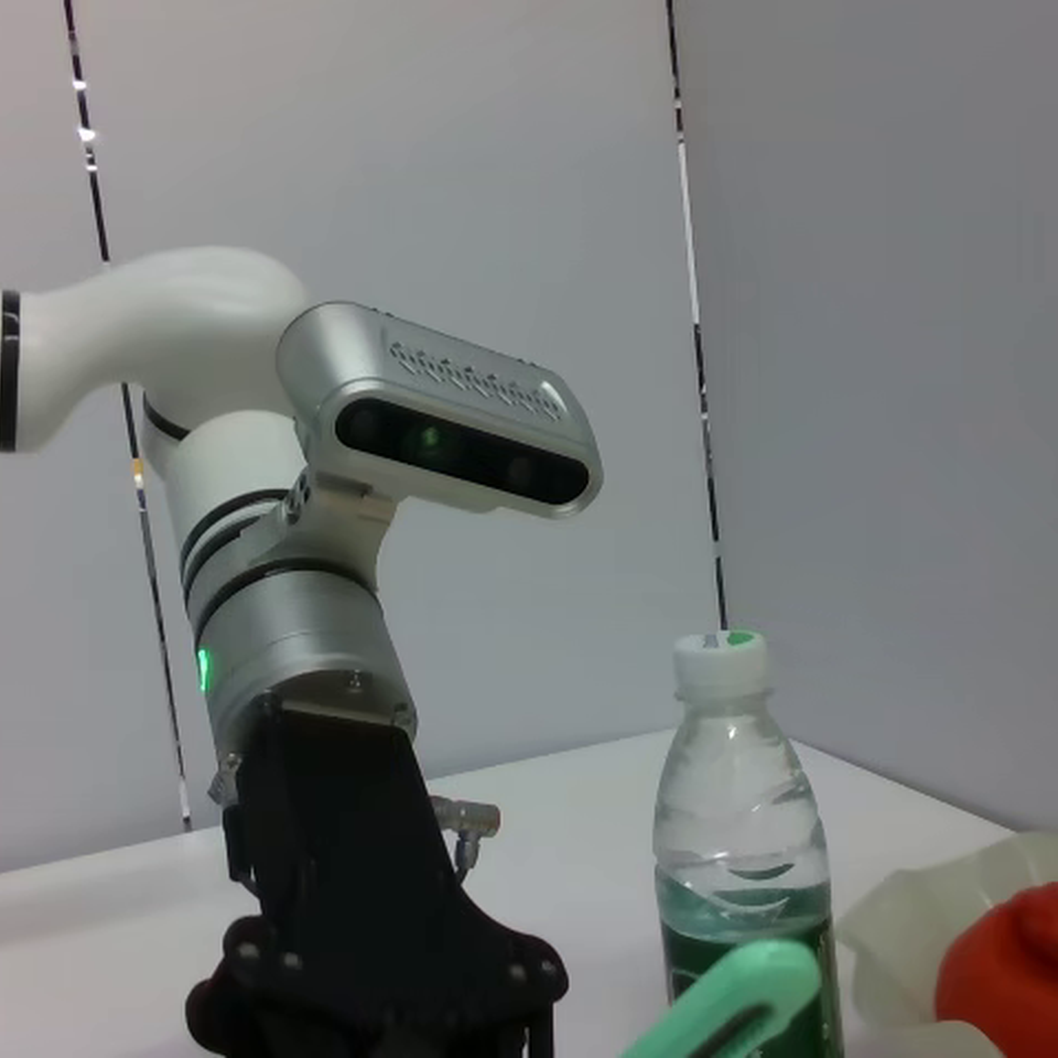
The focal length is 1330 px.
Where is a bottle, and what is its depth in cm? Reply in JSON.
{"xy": [739, 832], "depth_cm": 44.6}
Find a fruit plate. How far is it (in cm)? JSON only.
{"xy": [900, 931], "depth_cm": 52.6}
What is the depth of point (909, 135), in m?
0.737
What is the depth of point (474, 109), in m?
0.917
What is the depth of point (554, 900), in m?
0.702
